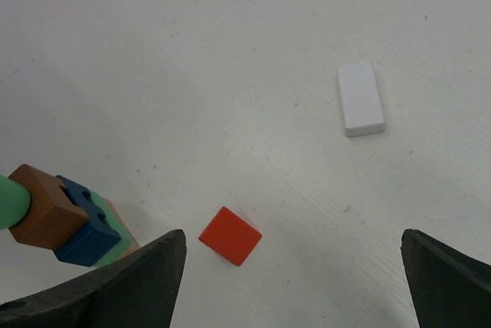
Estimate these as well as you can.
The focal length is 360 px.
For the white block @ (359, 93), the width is three centimetres.
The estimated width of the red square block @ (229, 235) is four centimetres.
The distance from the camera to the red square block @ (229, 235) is twenty-six centimetres.
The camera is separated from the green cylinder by twenty centimetres.
